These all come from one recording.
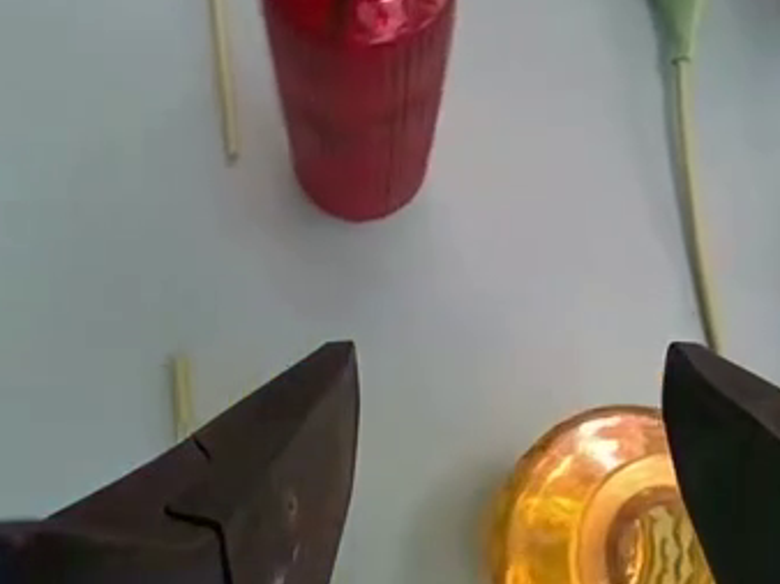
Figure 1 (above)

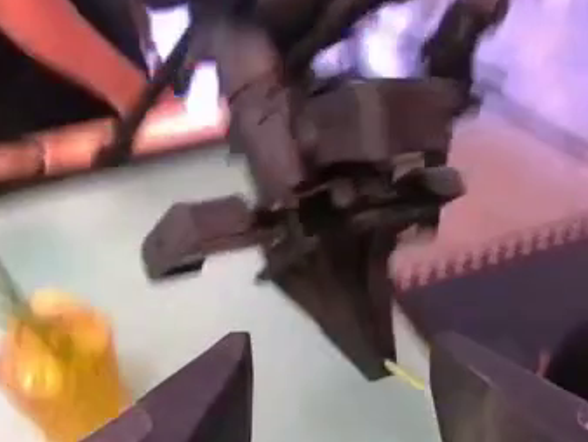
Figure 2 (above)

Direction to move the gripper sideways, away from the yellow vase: right.
